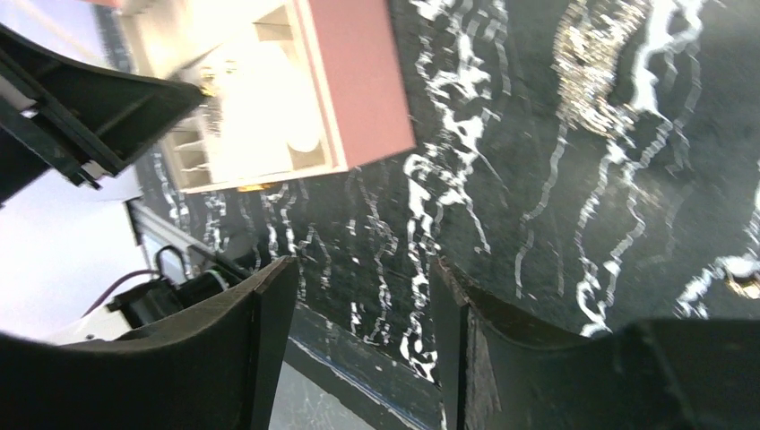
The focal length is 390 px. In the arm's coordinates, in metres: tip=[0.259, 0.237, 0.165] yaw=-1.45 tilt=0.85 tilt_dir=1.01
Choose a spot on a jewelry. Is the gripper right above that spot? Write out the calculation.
Jewelry: pixel (594, 31)
Spot straight below the gripper: (515, 182)
Offset right in the picture ≈ 0.033 m
Offset up in the picture ≈ 0.088 m
Picture right, in the arm's axes = (cos(yaw), sin(yaw)) = (cos(-1.45), sin(-1.45)) = (0.121, -0.993)
Picture up, in the arm's axes = (-sin(yaw), cos(yaw)) = (0.993, 0.121)
Move = offset right × picture right + offset up × picture up = 0.033 × (0.121, -0.993) + 0.088 × (0.993, 0.121) = (0.091, -0.022) m
Target = tip + move = (0.259, 0.237) + (0.091, -0.022) = (0.350, 0.215) m
Distance to move = √(0.091² + (-0.022)²) = 0.094 m
Lined up (within 0.02 m)? 0.094 ≥ 0.02, so no
